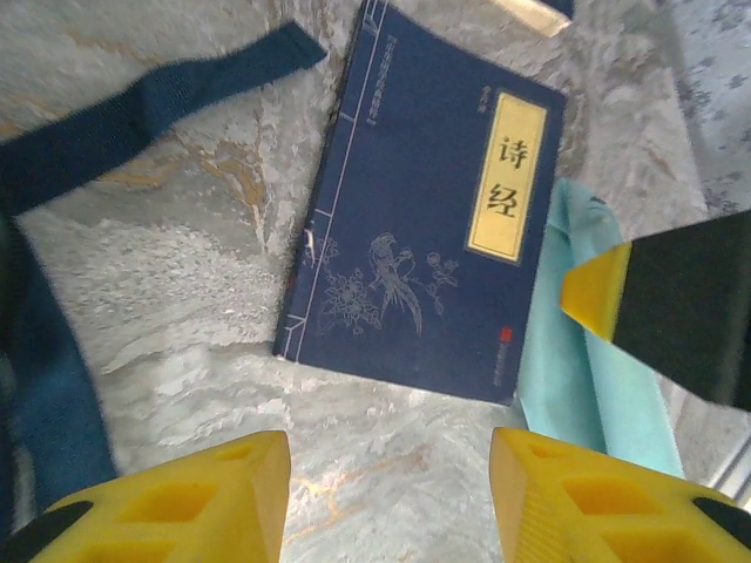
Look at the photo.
Right now, the dark strap at (53,416) is 0.108m from the gripper tips.
Right now, the navy blue book at (413,276) is 0.145m from the gripper tips.
